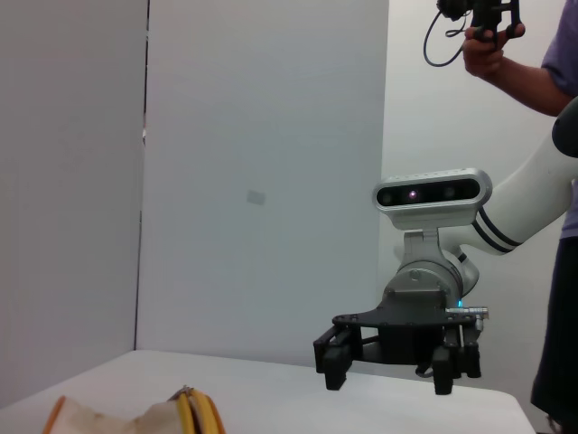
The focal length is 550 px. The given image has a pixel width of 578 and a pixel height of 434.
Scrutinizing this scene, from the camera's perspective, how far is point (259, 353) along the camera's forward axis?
0.936 m

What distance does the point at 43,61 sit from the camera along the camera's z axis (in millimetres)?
691

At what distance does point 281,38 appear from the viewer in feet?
2.998

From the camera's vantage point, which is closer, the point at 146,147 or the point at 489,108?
the point at 146,147

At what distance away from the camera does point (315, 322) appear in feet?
3.011

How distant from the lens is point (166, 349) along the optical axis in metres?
0.969

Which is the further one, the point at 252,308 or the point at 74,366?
the point at 252,308

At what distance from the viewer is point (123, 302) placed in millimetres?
935

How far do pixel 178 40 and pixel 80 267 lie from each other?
41.7 centimetres

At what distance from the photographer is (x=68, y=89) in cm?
74.4

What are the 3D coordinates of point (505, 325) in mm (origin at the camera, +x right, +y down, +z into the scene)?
(728, 349, 1819)

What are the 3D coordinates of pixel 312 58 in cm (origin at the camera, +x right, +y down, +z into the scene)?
(4.9, -26.5, 90.6)

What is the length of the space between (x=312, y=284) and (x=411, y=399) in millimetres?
246

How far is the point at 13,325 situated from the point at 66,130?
261 millimetres

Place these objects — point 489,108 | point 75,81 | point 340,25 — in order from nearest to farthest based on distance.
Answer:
1. point 75,81
2. point 340,25
3. point 489,108

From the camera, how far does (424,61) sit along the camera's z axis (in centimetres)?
180.7

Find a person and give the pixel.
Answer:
(542, 80)

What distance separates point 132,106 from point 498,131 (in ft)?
4.076
